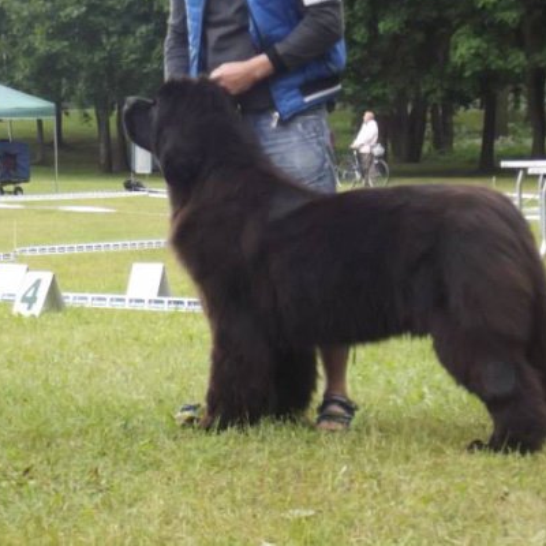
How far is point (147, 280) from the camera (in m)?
8.469
